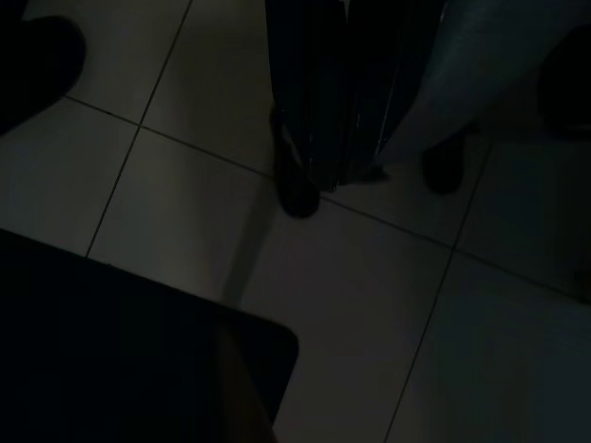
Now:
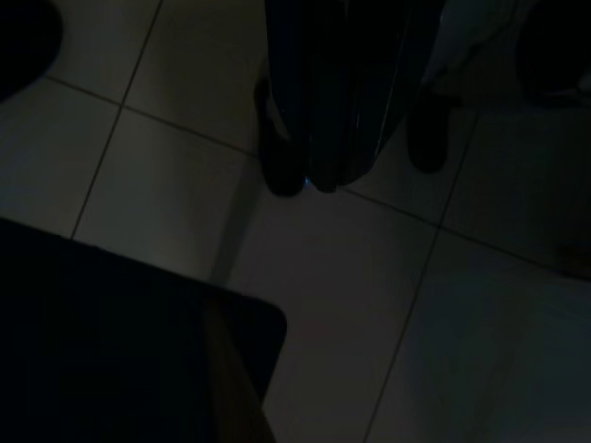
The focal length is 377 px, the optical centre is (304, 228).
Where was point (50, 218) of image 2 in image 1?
[66, 236]
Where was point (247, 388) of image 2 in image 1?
[263, 418]
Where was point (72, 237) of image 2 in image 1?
[86, 255]
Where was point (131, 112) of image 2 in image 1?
[149, 132]
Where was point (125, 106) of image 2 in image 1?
[142, 126]
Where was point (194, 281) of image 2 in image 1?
[206, 301]
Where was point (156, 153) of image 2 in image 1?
[172, 173]
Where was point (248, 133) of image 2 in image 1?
[264, 155]
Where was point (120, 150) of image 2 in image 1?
[137, 170]
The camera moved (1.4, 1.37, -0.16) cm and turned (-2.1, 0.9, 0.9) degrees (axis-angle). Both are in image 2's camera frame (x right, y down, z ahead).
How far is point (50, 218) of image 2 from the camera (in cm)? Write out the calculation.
Same point in image 1: (66, 236)
Lens distortion: small
With the camera's turn undone = (66, 236) rotated by (2.1, -0.9, -0.9) degrees = (58, 226)
Disparity in x = 58 - 50 = 8 px, too small to triangulate
Estimated depth ≈ 61.2 cm
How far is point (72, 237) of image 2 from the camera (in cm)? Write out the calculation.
Same point in image 1: (86, 255)
Lens distortion: small
With the camera's turn undone = (86, 255) rotated by (2.1, -0.9, -0.9) degrees = (79, 245)
Disparity in y = 245 - 237 = 8 px, too small to triangulate
Estimated depth ≈ 61.4 cm
